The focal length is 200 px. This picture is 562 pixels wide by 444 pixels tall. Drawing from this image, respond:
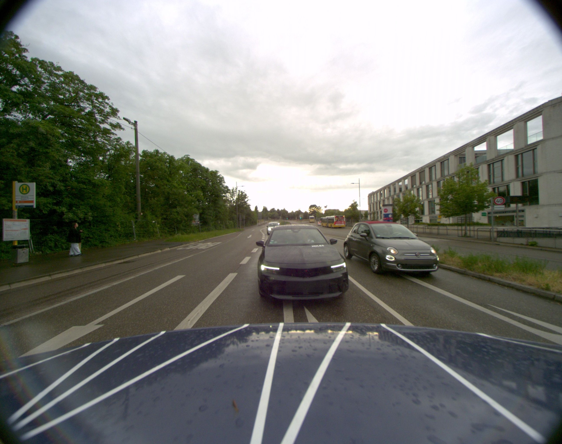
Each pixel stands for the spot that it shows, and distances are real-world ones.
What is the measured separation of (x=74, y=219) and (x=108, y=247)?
10.5 ft

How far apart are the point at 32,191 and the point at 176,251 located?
22.7 ft

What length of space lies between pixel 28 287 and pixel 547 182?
44.1 m

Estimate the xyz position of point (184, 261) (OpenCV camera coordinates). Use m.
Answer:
(-4.69, 1.80, 9.45)

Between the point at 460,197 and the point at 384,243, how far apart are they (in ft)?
57.1

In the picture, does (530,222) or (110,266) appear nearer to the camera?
(110,266)

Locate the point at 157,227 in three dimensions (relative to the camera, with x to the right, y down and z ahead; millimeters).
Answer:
(-13230, 346, 21025)

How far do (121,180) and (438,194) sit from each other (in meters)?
29.1

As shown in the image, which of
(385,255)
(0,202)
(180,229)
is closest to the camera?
(385,255)

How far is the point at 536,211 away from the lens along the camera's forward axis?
24987 mm

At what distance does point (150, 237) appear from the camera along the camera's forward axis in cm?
1966

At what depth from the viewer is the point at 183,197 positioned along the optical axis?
26.9 m

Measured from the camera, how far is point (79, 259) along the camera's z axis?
10113mm

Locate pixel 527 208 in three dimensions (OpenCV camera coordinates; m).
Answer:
(32.43, -2.03, 26.09)

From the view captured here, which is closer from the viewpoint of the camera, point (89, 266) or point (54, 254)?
point (89, 266)

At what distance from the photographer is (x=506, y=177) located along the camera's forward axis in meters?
28.9

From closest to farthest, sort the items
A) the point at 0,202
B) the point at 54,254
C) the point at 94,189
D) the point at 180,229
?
1. the point at 0,202
2. the point at 54,254
3. the point at 94,189
4. the point at 180,229

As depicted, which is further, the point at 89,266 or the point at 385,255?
the point at 89,266

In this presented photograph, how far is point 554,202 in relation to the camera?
23418mm

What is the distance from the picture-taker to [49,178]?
9560 millimetres

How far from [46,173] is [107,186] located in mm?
3620

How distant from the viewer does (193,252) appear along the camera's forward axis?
1274 cm

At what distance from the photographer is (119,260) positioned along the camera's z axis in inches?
375
